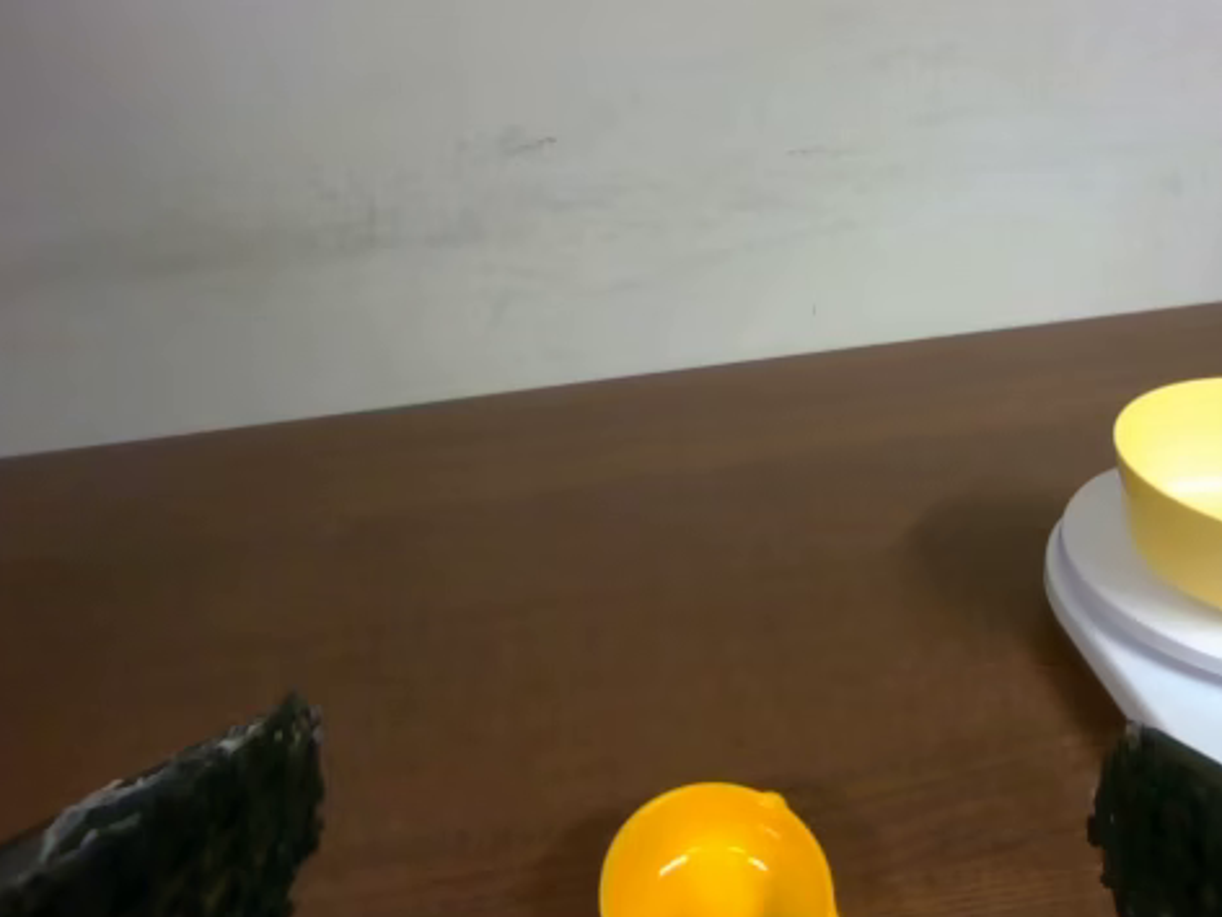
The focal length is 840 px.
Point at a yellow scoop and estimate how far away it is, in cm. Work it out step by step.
Pixel: (713, 869)
Edges: (607, 857), (822, 857)
Apparent size = 822 - 607 = 215 px
Physical size ~ 6.1 cm
Depth = focal length * physical size / apparent size = 840 * 6.1 / 215 = 23.8 cm
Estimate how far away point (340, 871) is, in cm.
28.2
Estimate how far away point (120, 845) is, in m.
0.065
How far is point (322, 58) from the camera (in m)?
0.505
